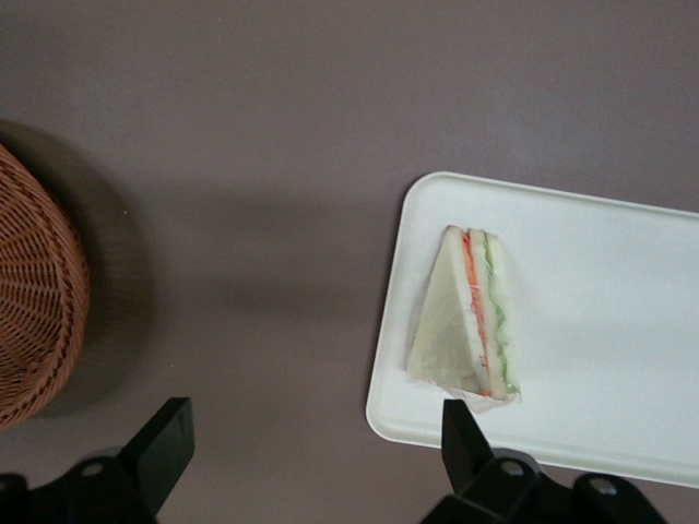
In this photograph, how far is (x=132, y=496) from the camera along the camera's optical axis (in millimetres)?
88

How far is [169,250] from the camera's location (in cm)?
39.7

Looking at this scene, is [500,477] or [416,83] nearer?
[500,477]

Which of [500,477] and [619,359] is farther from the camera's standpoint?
[619,359]

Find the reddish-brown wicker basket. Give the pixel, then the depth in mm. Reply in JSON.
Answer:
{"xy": [32, 318], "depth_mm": 401}

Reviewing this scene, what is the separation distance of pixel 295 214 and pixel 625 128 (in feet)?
0.97

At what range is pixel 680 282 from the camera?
38.9 cm

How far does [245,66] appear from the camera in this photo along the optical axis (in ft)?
1.18

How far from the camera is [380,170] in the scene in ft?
1.23

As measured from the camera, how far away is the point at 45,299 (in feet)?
1.29

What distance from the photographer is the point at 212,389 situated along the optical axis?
42.8cm

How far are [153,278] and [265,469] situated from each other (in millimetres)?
230

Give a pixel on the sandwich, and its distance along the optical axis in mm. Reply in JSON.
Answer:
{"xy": [470, 318], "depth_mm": 341}

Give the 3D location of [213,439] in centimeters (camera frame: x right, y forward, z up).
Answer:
(-14.5, 44.1, -18.0)

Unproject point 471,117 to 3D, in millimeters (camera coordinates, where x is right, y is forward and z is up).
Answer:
(102, 363, 129)

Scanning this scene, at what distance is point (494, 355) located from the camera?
0.32 metres

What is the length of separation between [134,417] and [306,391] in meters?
0.18

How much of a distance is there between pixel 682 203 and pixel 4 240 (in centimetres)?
61.0

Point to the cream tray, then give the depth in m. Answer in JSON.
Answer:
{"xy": [612, 328], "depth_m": 0.400}

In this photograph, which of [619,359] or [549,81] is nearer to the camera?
[549,81]
